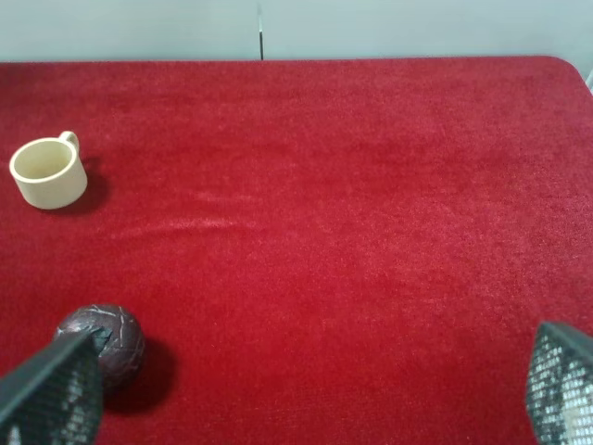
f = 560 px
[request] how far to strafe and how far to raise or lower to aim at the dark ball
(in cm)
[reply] left by 3.7 cm; up by 0.8 cm
